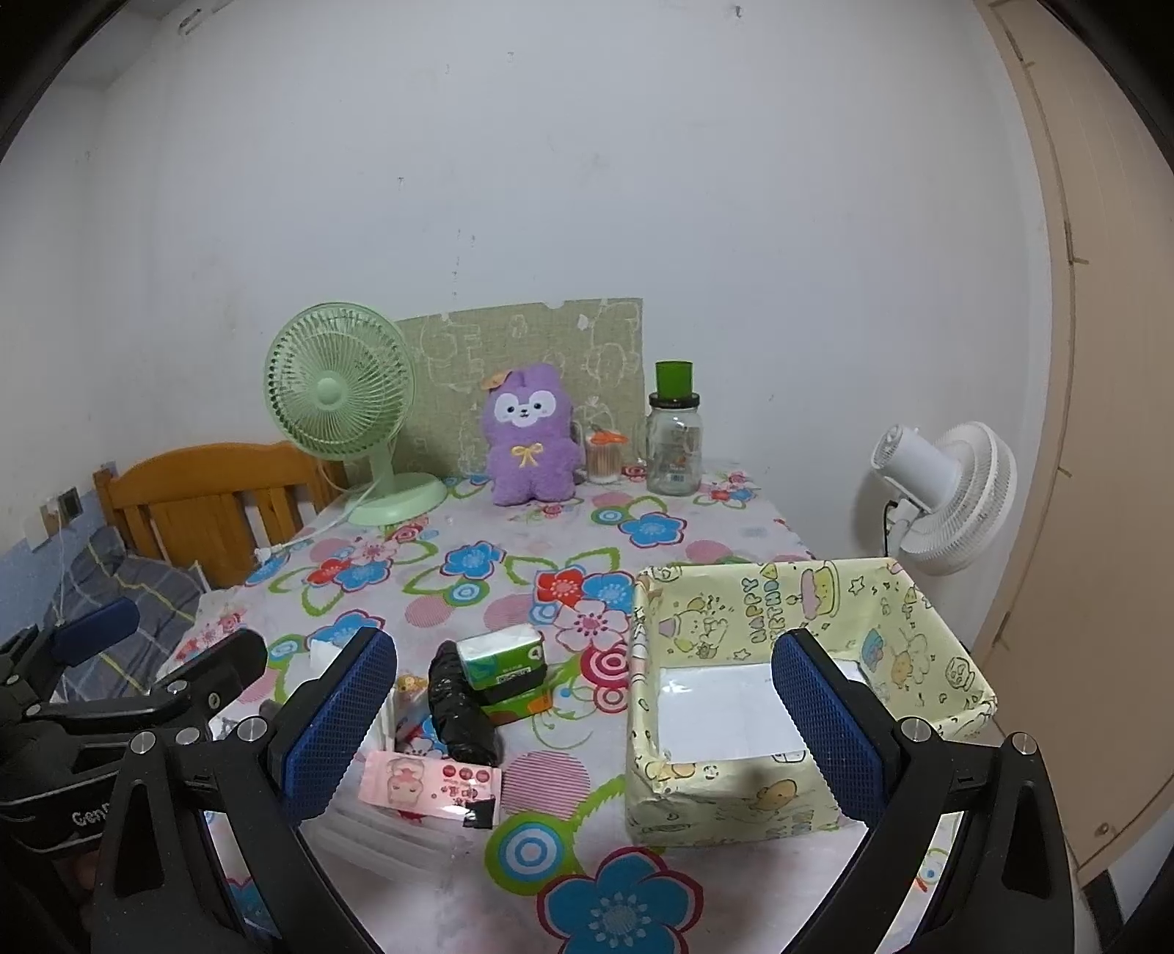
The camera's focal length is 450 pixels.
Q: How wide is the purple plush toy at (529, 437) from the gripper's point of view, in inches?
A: 4.9 inches
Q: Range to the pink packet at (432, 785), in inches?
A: 9.1 inches
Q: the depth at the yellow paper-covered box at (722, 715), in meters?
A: 0.280 meters
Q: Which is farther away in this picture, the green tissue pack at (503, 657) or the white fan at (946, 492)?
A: The white fan
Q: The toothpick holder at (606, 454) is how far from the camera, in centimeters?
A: 68.4 centimeters
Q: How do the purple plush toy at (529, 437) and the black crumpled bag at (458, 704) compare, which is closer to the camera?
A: The black crumpled bag
